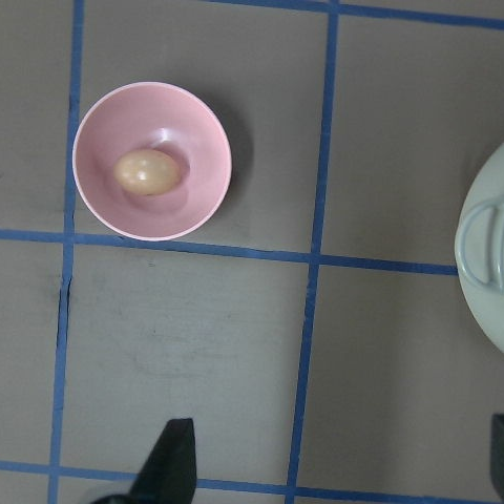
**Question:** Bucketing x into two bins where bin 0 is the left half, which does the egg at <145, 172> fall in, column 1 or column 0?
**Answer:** Column 0

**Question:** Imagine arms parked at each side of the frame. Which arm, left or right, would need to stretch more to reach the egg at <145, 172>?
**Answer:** Right

